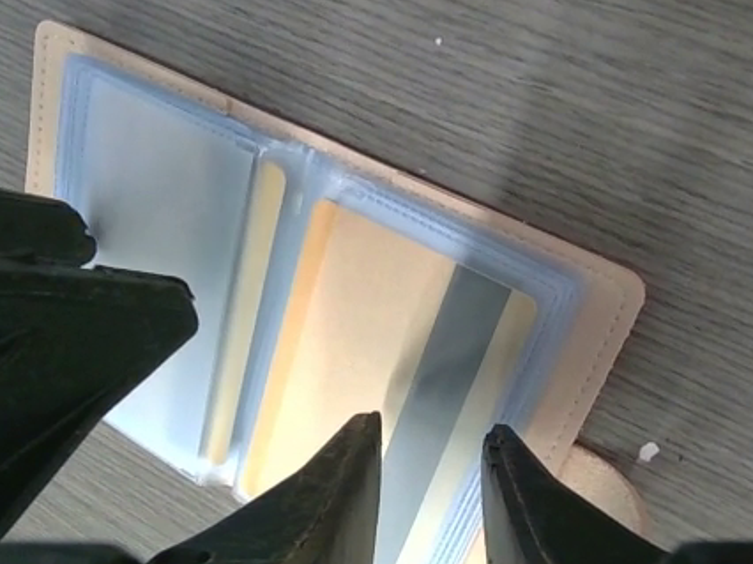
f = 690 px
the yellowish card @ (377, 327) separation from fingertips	28 millimetres
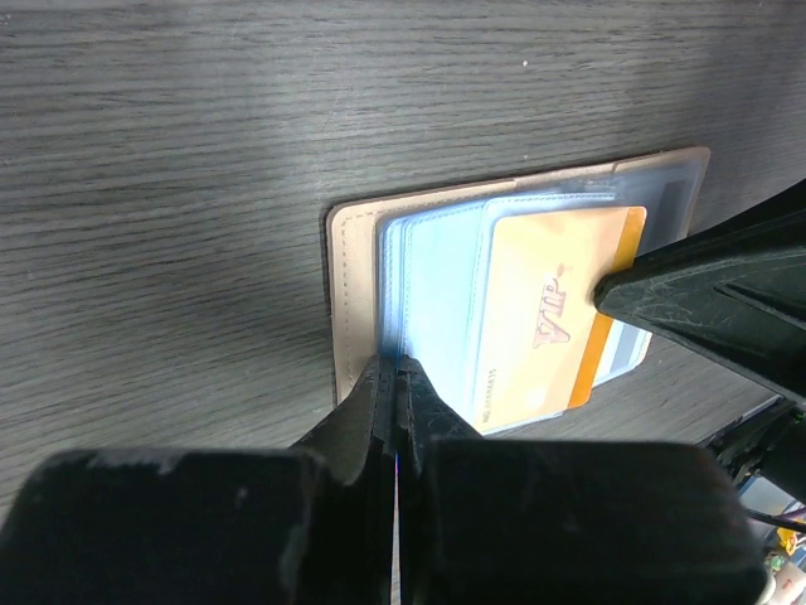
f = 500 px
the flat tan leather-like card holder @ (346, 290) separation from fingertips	30 millimetres
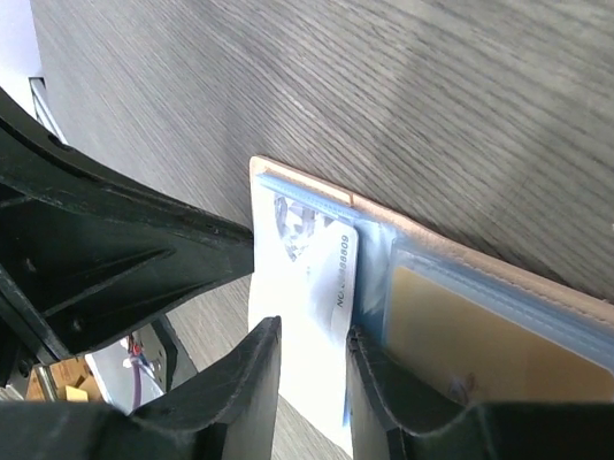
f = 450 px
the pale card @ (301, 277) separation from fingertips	20 millimetres
